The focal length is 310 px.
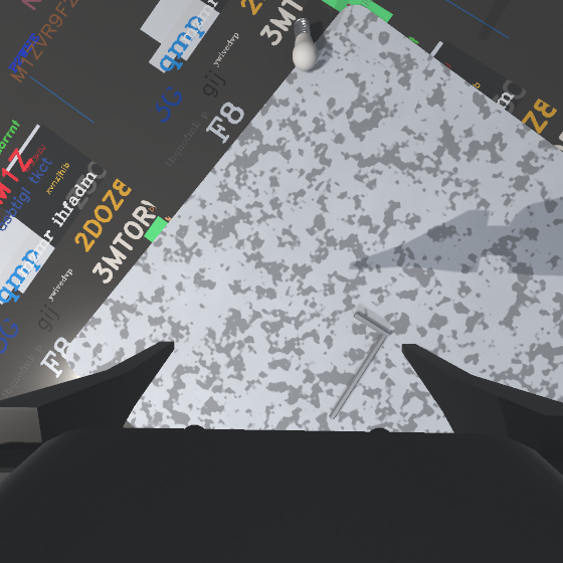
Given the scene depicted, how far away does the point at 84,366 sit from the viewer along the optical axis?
0.839 ft

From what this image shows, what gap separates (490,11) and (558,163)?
127 millimetres

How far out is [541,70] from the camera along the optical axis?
0.235 m

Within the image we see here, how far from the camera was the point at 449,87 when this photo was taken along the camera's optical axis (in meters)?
0.239

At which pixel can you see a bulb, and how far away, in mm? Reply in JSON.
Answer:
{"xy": [304, 46], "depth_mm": 229}

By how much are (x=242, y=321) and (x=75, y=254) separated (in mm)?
149

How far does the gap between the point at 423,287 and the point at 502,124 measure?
5.32 inches

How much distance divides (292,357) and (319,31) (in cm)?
25.7

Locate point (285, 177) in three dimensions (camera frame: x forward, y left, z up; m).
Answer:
(0.247, -0.003, 0.082)

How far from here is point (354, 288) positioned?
0.241 metres

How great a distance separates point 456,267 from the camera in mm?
236

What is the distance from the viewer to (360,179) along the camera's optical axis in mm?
243

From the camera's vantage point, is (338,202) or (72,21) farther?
(72,21)

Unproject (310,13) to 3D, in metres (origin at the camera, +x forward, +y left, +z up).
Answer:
(0.249, -0.023, 0.212)

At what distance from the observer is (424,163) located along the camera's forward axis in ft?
0.785

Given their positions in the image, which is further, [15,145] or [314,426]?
[15,145]

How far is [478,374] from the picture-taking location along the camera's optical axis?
0.233 meters

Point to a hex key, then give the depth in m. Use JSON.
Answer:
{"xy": [364, 363], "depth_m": 0.236}

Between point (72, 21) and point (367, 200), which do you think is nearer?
point (367, 200)
